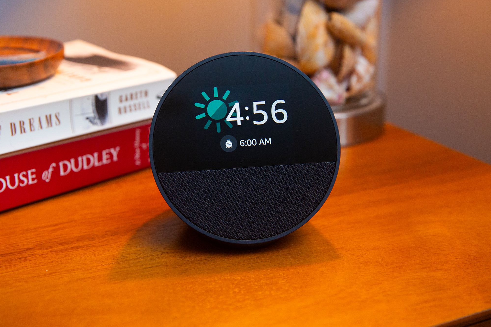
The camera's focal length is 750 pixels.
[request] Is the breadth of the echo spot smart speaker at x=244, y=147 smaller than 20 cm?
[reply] Yep.
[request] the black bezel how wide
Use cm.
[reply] Probably around 11.3 cm.
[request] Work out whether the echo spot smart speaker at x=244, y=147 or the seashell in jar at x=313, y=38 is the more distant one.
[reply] The seashell in jar is the farther one.
